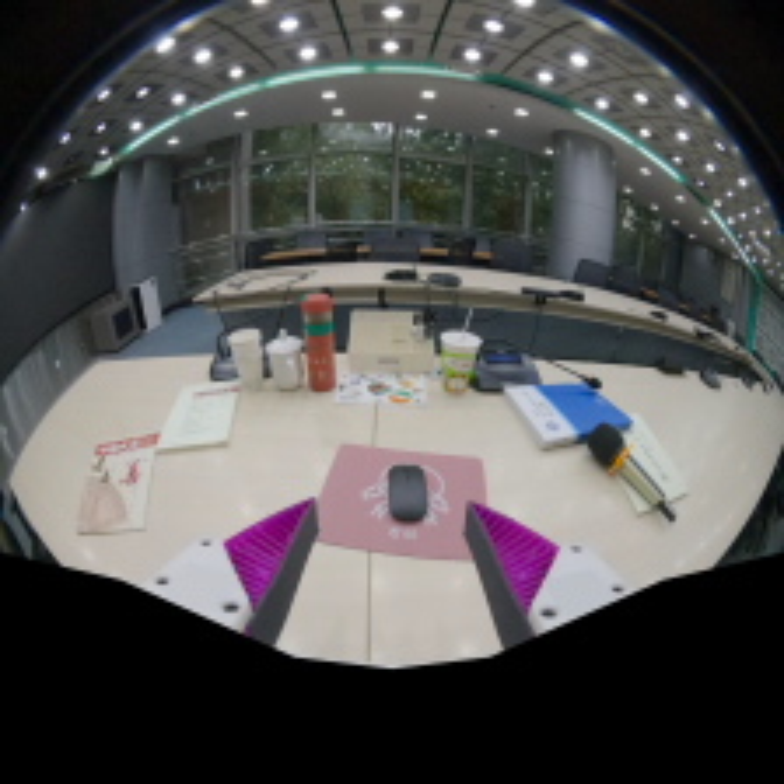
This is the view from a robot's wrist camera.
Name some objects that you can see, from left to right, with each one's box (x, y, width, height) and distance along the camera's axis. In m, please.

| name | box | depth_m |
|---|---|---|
| paper booklet | [158, 382, 80, 70] | 0.598 |
| white paper cup | [228, 329, 34, 63] | 0.641 |
| white ceramic mug | [266, 329, 38, 63] | 0.654 |
| red thermos bottle | [301, 294, 35, 98] | 0.618 |
| pink mouse pad | [318, 444, 168, 116] | 0.447 |
| paper booklet | [336, 371, 91, 35] | 0.729 |
| beige box | [346, 308, 88, 66] | 0.810 |
| black computer mouse | [388, 466, 39, 56] | 0.454 |
| green and white cup | [441, 332, 42, 64] | 0.641 |
| blue book | [504, 385, 126, 63] | 0.607 |
| black microphone | [522, 287, 62, 17] | 1.730 |
| black microphone | [588, 424, 88, 98] | 0.471 |

